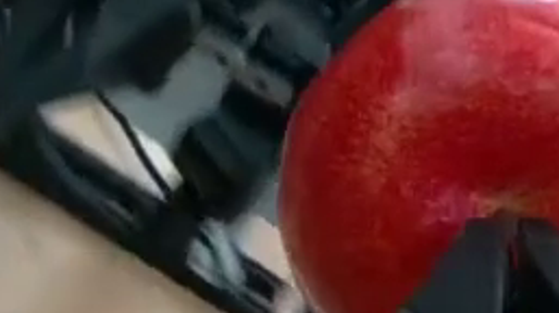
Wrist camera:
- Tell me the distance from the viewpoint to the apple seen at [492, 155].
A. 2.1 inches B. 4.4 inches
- B
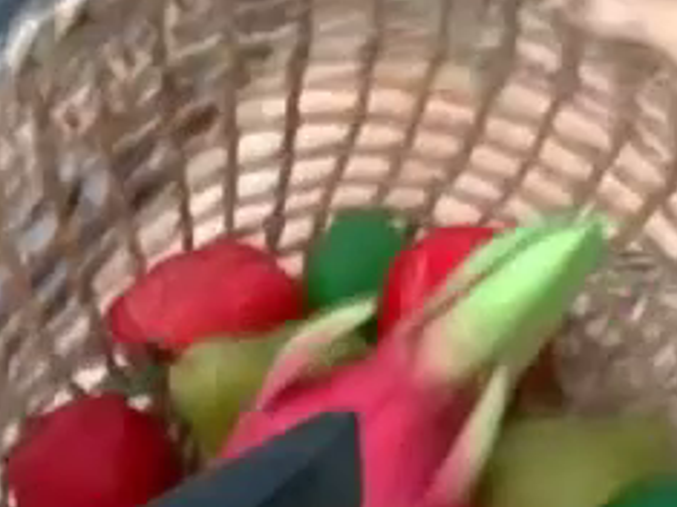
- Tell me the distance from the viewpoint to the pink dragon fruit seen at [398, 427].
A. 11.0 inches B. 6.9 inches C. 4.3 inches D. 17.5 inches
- A
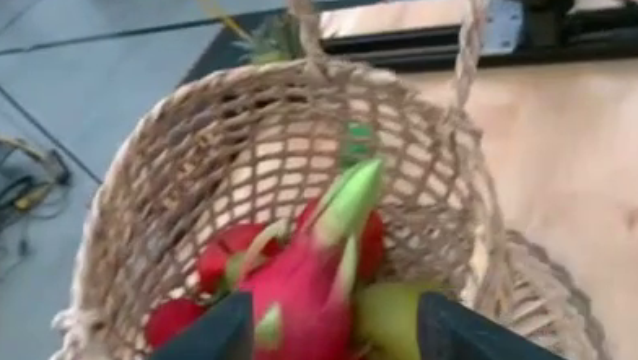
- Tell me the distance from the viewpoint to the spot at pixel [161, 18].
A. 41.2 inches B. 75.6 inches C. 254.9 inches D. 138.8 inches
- D
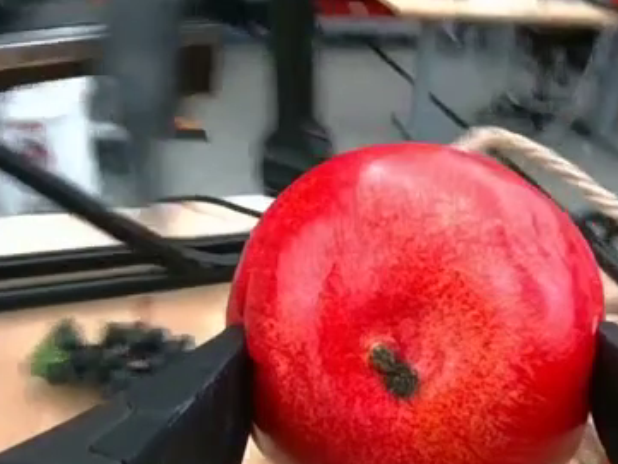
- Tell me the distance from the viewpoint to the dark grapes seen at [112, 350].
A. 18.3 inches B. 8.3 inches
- A
